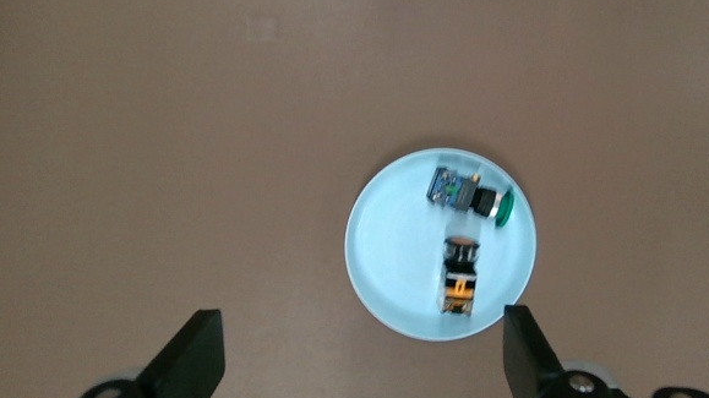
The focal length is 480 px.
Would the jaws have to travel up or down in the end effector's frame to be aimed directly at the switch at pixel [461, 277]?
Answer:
Down.
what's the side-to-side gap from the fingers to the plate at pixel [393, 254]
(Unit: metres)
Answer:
0.007 m right.
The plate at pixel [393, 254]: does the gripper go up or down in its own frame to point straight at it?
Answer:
Down.
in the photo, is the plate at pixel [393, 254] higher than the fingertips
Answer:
Yes.
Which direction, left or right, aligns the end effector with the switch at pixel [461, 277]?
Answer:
Right.
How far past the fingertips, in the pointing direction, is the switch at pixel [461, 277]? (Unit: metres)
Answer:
0.260 m.
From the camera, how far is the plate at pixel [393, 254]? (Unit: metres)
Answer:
0.464 m.
